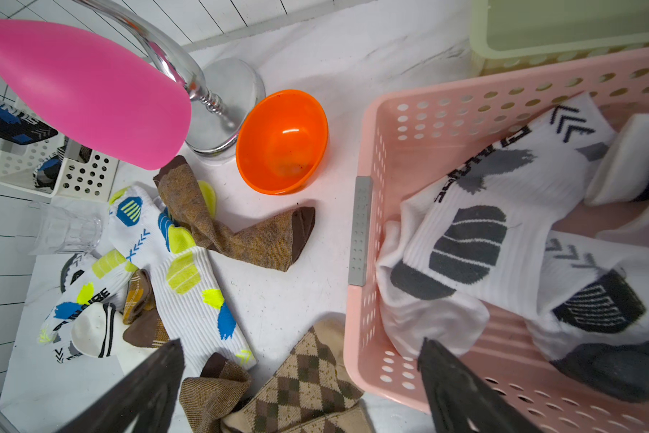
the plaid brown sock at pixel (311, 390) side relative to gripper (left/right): right
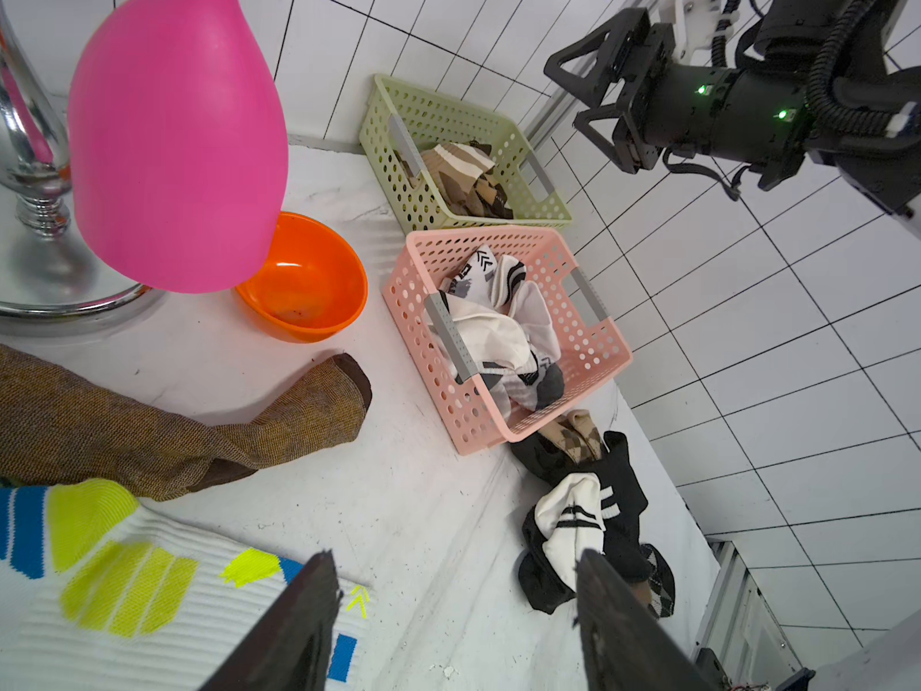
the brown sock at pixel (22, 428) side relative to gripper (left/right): left
